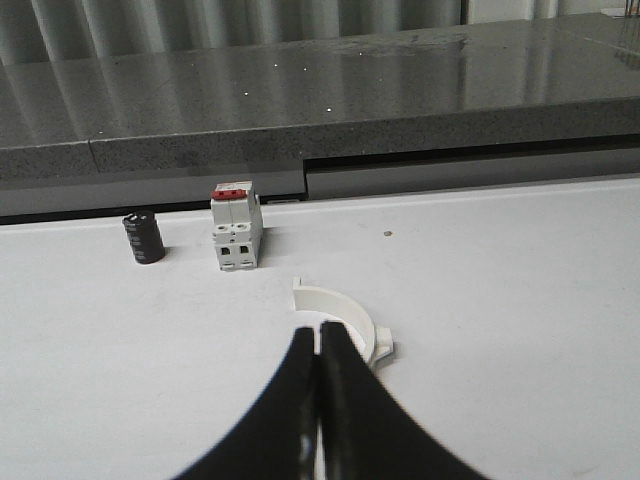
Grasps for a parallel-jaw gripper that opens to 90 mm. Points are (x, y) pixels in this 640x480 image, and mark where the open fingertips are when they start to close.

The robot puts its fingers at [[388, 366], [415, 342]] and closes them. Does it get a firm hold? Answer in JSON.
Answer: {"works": false, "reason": "slips"}

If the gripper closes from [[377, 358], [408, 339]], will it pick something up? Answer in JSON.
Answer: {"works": false, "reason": "finger_hits_object"}

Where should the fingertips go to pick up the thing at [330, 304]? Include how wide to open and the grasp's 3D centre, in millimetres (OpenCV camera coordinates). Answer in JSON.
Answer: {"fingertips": [[322, 328], [375, 306]], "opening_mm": 49, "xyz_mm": [26, 70, 388]}

